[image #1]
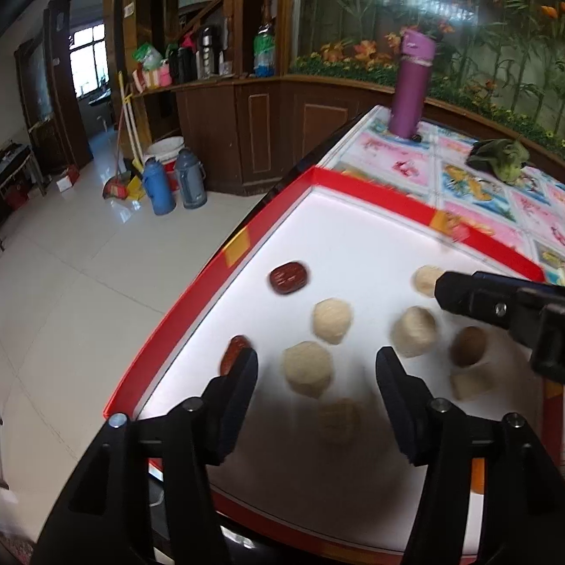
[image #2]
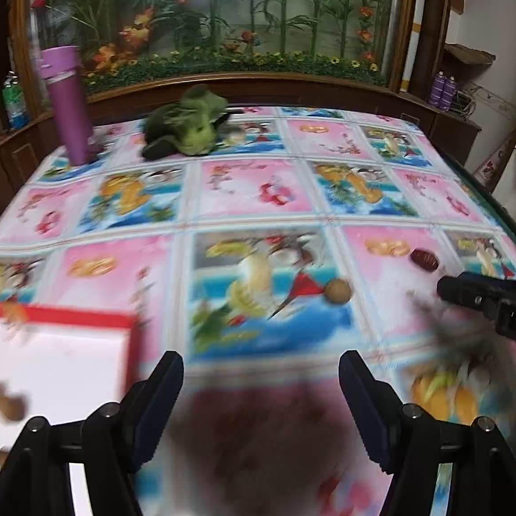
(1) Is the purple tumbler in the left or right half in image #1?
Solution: right
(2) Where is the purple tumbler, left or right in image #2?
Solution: left
